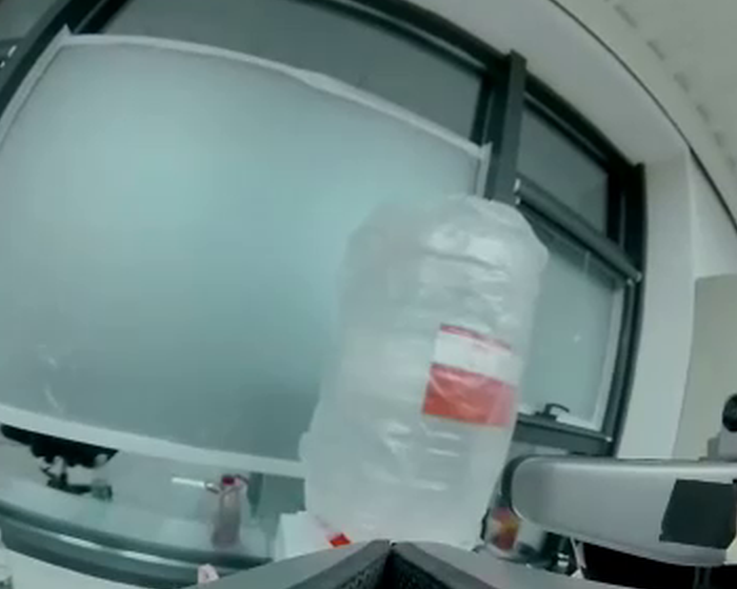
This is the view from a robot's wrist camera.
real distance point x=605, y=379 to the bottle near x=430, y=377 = 1.41m.
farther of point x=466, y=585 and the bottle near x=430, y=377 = The bottle near x=430, y=377.
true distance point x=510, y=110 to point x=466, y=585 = 1.46m.
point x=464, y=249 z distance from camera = 0.34m.
